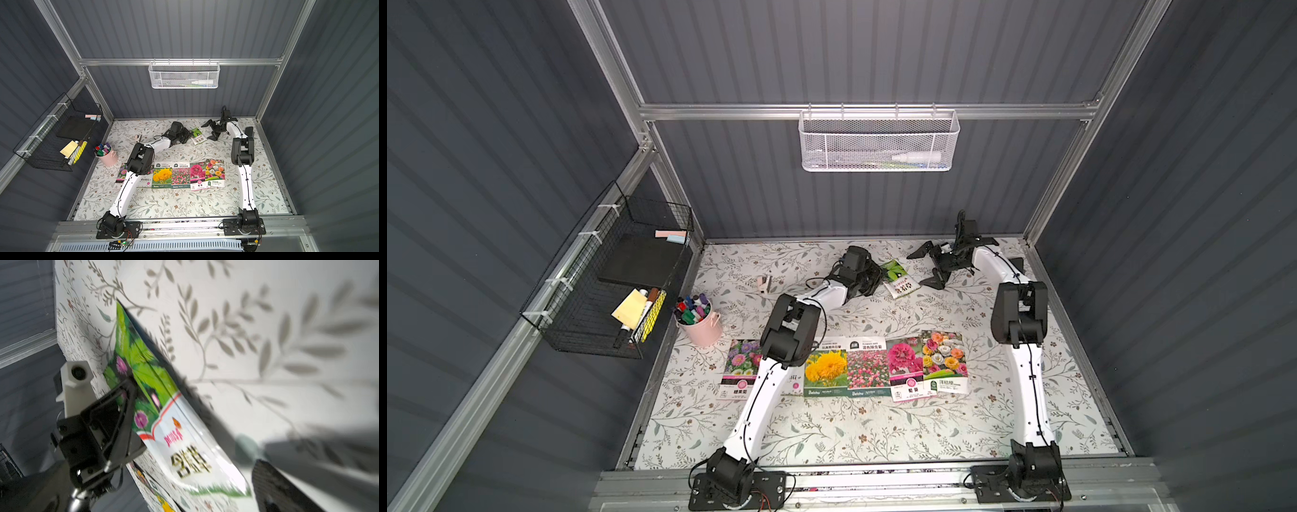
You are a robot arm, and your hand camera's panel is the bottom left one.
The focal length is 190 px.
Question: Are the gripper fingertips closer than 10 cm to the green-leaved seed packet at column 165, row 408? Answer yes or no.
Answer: Yes.

